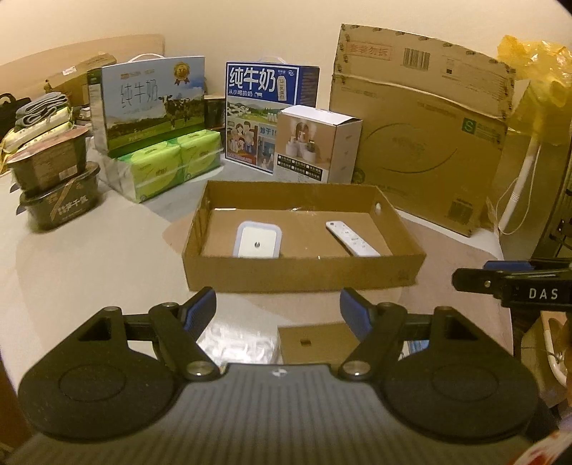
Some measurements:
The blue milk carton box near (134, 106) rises 0.28 m from the table.
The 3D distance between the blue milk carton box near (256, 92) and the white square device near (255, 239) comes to 0.39 m.
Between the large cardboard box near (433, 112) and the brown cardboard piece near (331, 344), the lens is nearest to the brown cardboard piece.
